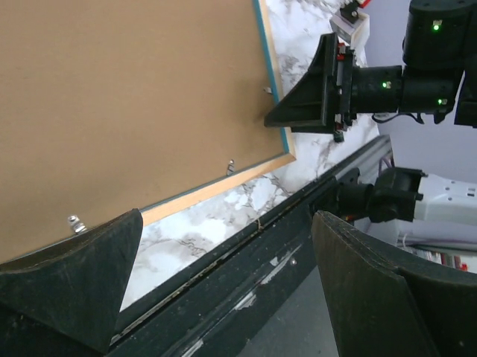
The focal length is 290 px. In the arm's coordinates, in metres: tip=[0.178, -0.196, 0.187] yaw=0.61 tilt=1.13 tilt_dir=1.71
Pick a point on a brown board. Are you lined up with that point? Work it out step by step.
Brown board: at (131, 100)
Where the gripper would land if it went straight down: (105, 211)
Offset right in the picture ≈ 0.020 m
Offset up in the picture ≈ 0.111 m
Picture right, in the arm's axes = (cos(yaw), sin(yaw)) = (cos(0.61), sin(0.61)) = (0.820, 0.573)
Picture up, in the arm's axes = (-sin(yaw), cos(yaw)) = (-0.573, 0.820)
Move = offset right × picture right + offset up × picture up = 0.020 × (0.820, 0.573) + 0.111 × (-0.573, 0.820) = (-0.047, 0.102) m
Goal = tip + move = (0.178, -0.196) + (-0.047, 0.102) = (0.131, -0.094) m
Distance to move = √((-0.047)² + 0.102²) = 0.112 m
Lined up (within 0.02 m)? 0.112 ≥ 0.02, so no
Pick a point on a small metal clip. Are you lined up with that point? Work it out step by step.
Small metal clip: at (77, 226)
Where the gripper would land if it went straight down: (105, 211)
Offset right in the picture ≈ -0.025 m
Offset up in the picture ≈ -0.013 m
Picture right, in the arm's axes = (cos(yaw), sin(yaw)) = (cos(0.61), sin(0.61)) = (0.820, 0.573)
Picture up, in the arm's axes = (-sin(yaw), cos(yaw)) = (-0.573, 0.820)
Move = offset right × picture right + offset up × picture up = -0.025 × (0.820, 0.573) + (-0.013) × (-0.573, 0.820) = (-0.013, -0.025) m
Goal = tip + move = (0.178, -0.196) + (-0.013, -0.025) = (0.165, -0.221) m
Distance to move = √((-0.013)² + (-0.025)²) = 0.028 m
Lined up (within 0.02 m)? 0.028 ≥ 0.02, so no
